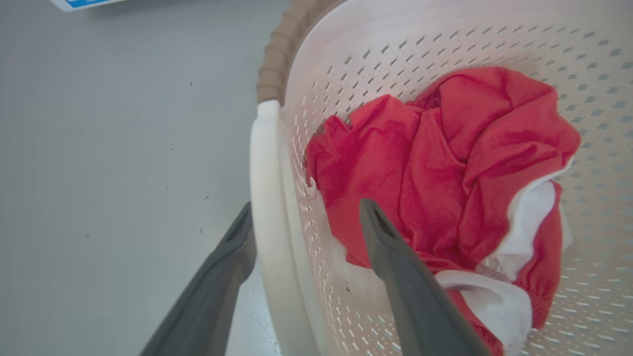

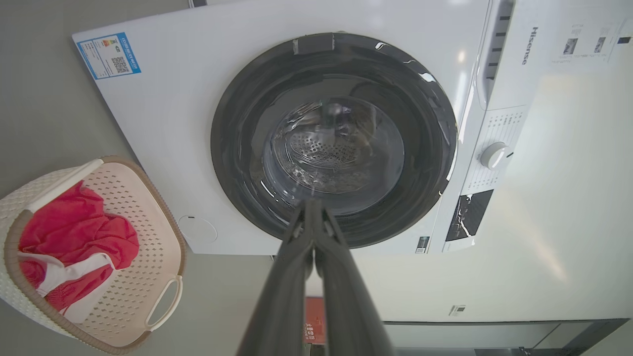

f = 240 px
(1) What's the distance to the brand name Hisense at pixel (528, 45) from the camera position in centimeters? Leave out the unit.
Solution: 41.2
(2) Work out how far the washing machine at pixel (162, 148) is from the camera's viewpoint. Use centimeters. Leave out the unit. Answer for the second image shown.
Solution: 55.4
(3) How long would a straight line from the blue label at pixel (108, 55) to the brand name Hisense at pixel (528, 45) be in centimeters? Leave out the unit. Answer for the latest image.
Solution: 78.3
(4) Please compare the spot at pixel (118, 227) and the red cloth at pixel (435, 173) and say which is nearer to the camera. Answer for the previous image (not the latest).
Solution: red cloth at pixel (435, 173)
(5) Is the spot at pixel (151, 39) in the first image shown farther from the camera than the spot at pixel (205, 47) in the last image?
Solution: no
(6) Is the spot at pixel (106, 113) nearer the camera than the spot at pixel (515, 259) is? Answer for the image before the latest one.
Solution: no
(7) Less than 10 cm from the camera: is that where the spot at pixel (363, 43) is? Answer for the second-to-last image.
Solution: no
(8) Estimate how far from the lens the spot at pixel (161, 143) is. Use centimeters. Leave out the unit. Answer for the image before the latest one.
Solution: 22.2
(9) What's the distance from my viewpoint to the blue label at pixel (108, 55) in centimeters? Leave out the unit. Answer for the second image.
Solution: 44.9
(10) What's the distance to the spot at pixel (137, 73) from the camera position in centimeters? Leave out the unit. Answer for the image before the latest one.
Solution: 22.4
